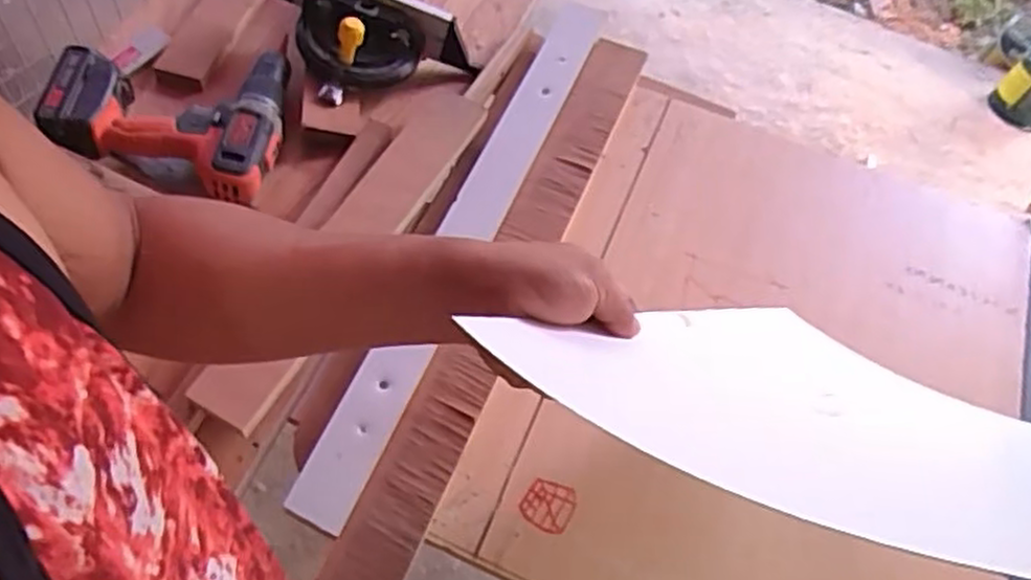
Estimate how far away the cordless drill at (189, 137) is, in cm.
80.7
